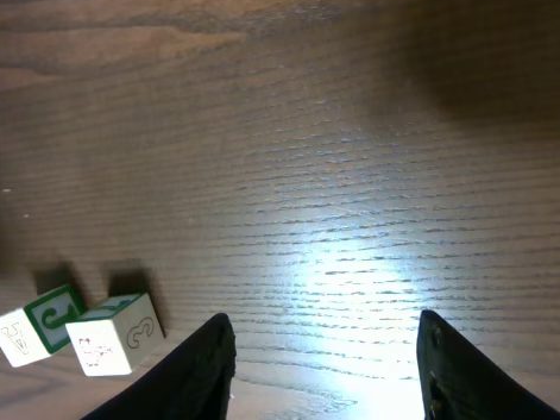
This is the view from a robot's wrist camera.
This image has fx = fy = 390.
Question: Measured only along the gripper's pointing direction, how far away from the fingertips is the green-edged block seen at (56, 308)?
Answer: Approx. 3.7 in.

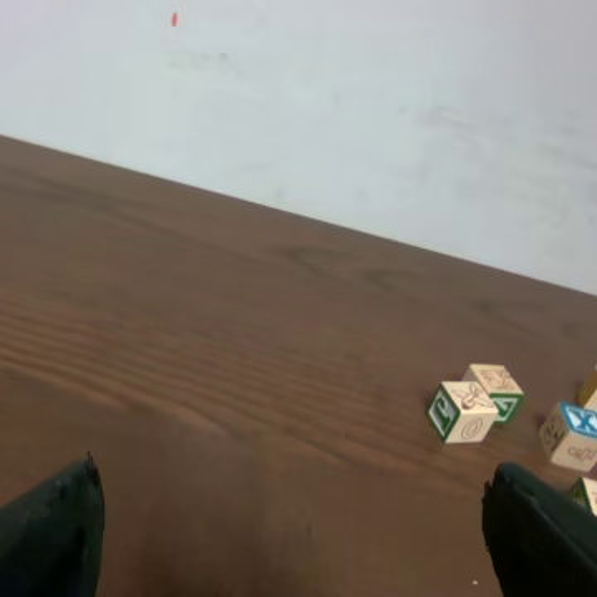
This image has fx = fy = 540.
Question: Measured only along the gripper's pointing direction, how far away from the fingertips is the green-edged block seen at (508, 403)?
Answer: Approx. 9.0 in.

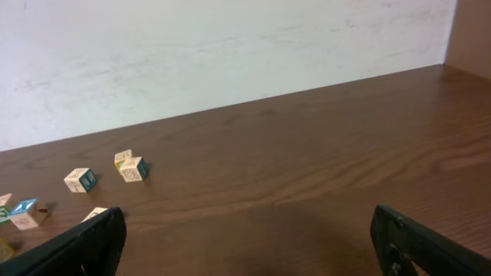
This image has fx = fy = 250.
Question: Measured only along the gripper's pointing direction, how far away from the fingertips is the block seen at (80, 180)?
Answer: Approx. 10.3 in.

